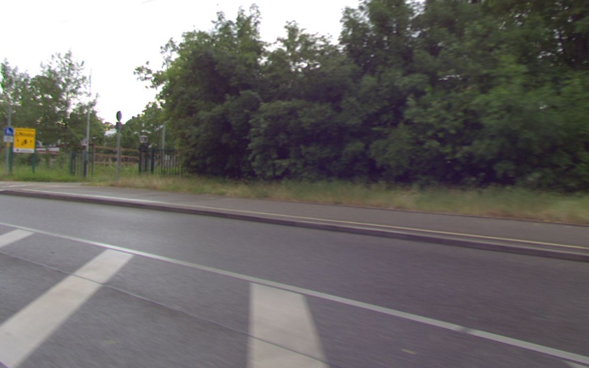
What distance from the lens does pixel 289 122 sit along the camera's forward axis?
16611mm

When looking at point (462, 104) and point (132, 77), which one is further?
point (132, 77)

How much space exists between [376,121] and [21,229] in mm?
9892

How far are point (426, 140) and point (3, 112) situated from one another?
32.4 metres

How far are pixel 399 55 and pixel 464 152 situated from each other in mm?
4670

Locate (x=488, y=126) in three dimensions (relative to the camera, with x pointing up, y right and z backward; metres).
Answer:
(1.32, 4.57, -11.78)

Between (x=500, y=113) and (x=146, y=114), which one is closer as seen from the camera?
(x=500, y=113)

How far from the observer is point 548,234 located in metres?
7.85

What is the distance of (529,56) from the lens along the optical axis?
14719 millimetres

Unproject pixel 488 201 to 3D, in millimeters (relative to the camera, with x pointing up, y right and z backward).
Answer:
(-377, 4182, -10878)

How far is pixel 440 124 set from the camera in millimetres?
13263

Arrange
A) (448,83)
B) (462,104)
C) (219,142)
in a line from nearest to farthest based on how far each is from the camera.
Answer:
1. (462,104)
2. (448,83)
3. (219,142)

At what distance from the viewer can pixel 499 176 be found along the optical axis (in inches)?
520

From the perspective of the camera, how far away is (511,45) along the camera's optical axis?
13976 mm

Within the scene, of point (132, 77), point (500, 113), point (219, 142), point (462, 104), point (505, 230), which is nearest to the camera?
point (505, 230)

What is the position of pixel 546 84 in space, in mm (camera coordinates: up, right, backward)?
(2759, 7225, -14145)

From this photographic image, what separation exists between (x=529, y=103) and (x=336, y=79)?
18.0 ft

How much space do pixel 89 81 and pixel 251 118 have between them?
20.6m

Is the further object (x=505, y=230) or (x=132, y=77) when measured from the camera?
(x=132, y=77)

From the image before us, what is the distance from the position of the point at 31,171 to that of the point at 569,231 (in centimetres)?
2914

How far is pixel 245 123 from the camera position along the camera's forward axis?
59.2 feet

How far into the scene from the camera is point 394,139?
13959 mm

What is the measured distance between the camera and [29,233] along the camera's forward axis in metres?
9.85
